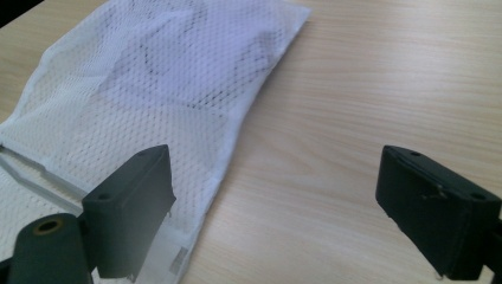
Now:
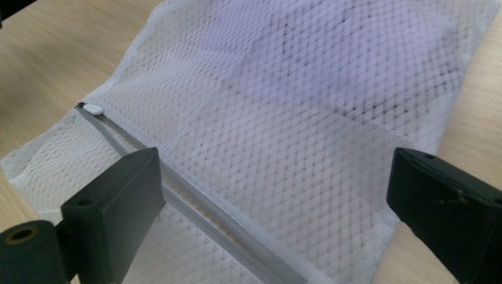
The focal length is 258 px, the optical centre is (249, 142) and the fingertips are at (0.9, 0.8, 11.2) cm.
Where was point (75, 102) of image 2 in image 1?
out of view
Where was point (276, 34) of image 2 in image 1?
[134, 55]
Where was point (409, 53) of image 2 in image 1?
[229, 53]
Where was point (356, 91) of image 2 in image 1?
[195, 87]
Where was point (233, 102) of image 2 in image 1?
[102, 111]
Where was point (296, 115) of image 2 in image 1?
[152, 112]
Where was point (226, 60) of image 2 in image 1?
[99, 81]
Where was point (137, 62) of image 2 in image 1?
[35, 97]
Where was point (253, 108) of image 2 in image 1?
[119, 113]
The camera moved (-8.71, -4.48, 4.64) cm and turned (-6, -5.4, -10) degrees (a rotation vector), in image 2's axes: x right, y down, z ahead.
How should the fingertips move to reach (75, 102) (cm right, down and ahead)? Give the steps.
Match in image 1: out of view, so can't triangulate
Depth by eye ≈ 26.0 cm
Right of the camera ≈ -17.8 cm
Down from the camera ≈ -4.1 cm
From the fingertips = (right, down, depth) - fingertips = (-17.8, -4.1, 26.0) - (0.9, 0.8, 11.2) = (-18.7, -4.9, 14.8) cm
Between the fingers? no
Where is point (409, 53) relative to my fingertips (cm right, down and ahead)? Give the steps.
Match in image 1: (229, 53)
Lens distortion: small
Corrected for the turn = (229, 53) rotated by (6, 5.4, 10) degrees = (272, 22)
Parallax in x = 272 - 409 = -137 px
Pixels from centre = 272 - 249 = 23 px
Depth = (focal length · move right - pixels from centre · move ahead) / parallax = (258 · (-8.71) - 23 · 4.64) / (-137) = (-2247.18 - 106.72) / (-137) = -2353.9 / (-137) = 17.2 cm
Right of the camera = (x - centre x) · depth / focal length = (409 - 249) · 17.2 / 258 = 10.7 cm
Down from the camera = (y - centre y) · depth / focal length = (53 - 142) · 17.2 / 258 = -5.9 cm
From the fingertips = (right, down, depth) - fingertips = (10.7, -5.9, 17.2) - (0.9, 0.8, 11.2) = (9.8, -6.7, 6.0) cm
Between the fingers? no
